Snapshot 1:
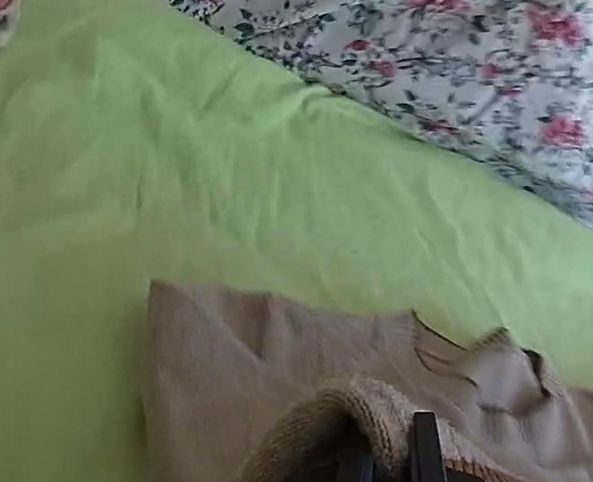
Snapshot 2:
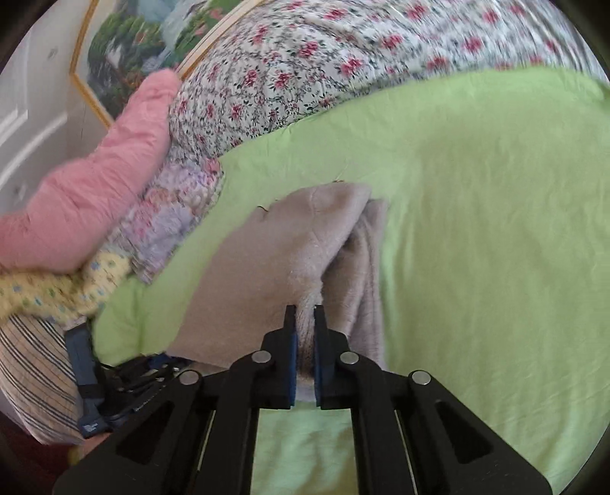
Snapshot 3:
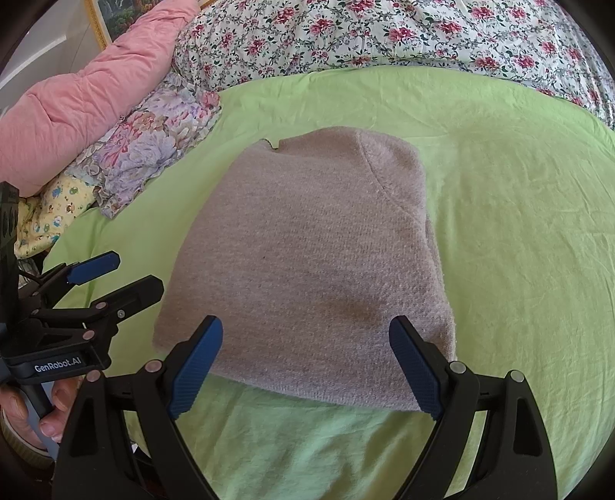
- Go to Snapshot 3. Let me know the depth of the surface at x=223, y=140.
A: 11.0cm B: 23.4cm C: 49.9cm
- C: 49.9cm
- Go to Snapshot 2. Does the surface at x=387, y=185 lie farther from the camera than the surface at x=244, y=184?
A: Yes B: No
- B: No
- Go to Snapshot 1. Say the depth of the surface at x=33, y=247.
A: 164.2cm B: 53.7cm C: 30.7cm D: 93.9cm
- C: 30.7cm
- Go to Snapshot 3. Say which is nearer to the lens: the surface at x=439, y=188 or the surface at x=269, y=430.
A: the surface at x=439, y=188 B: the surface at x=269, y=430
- B: the surface at x=269, y=430
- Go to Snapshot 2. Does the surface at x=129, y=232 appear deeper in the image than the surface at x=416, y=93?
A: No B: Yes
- B: Yes
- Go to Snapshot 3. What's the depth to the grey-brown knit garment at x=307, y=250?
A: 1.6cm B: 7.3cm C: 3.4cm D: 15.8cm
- D: 15.8cm
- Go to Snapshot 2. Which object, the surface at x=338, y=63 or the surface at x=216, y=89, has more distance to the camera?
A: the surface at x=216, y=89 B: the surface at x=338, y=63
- A: the surface at x=216, y=89
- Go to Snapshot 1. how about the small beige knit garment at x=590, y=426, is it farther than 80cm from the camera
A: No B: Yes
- A: No
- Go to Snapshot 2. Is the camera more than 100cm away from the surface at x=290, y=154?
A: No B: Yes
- A: No
